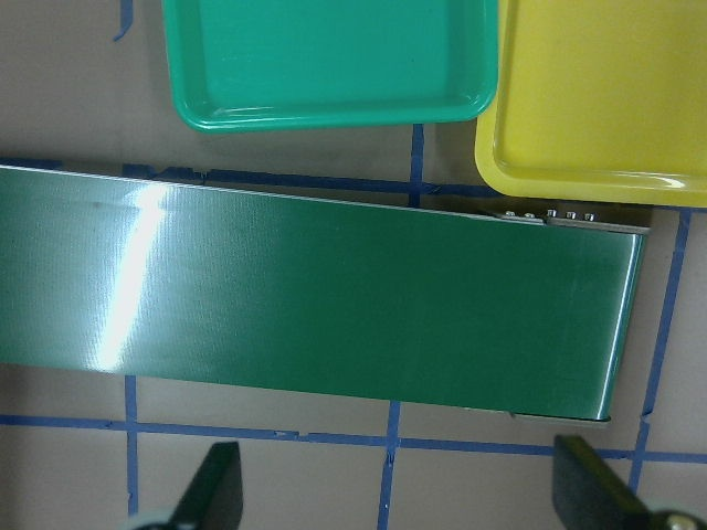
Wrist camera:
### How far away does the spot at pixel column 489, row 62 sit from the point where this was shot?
It's roughly 38.7 centimeters from the lens.

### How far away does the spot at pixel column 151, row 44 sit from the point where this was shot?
It's roughly 41.8 centimeters from the lens.

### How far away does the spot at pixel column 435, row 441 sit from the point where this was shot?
It's roughly 48.4 centimeters from the lens.

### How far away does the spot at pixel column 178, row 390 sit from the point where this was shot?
It's roughly 47.5 centimeters from the lens.

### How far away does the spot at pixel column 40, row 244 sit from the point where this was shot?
It's roughly 37.6 centimeters from the lens.

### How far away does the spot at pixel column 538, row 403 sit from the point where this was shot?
It's roughly 40.1 centimeters from the lens.

